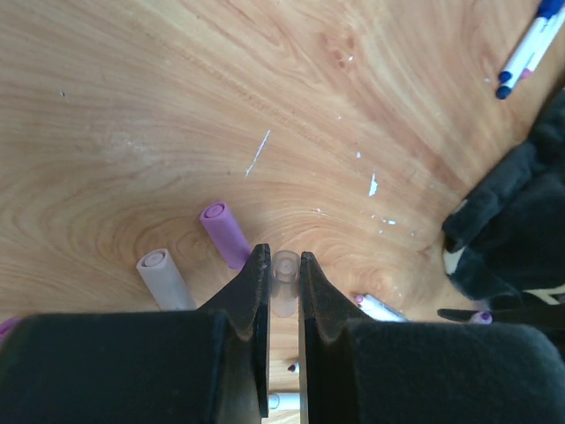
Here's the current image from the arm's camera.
* **depth gap the surface at (466, 204) vs the surface at (245, 51):** 18 cm
* **measured depth of the surface at (14, 71):** 9 cm
* **the surface at (466, 204) distance from the surface at (14, 71):** 32 cm
* **closest to lens, the surface at (363, 265) or the surface at (68, 89):** the surface at (68, 89)
